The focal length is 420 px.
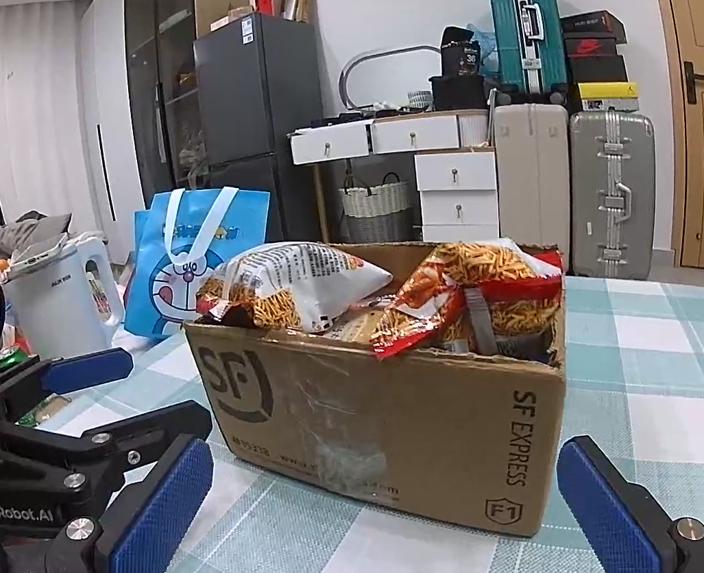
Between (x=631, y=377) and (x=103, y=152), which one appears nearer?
(x=631, y=377)

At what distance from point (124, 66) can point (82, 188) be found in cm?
115.3

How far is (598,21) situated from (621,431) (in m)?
1.945

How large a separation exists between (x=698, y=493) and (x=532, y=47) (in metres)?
1.793

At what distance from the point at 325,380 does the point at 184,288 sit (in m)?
0.540

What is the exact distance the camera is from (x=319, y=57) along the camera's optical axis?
94.94 inches

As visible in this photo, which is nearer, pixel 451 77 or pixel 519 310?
pixel 519 310

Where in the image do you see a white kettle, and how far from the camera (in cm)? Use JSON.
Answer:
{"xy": [57, 294], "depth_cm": 54.6}

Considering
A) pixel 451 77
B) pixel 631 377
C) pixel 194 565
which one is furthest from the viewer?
pixel 451 77

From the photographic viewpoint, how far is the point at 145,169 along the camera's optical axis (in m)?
2.935

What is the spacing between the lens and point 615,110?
140.1 centimetres

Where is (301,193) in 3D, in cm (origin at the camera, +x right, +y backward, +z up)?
(-29.1, -237.4, 53.8)

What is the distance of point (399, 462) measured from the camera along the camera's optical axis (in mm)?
190

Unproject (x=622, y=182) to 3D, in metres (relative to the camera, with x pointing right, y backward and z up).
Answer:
(1.065, -1.391, 0.442)

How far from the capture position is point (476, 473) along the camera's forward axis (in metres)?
0.170

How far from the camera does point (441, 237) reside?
6.343 feet

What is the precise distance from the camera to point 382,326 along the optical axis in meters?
0.169

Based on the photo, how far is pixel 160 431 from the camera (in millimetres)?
144
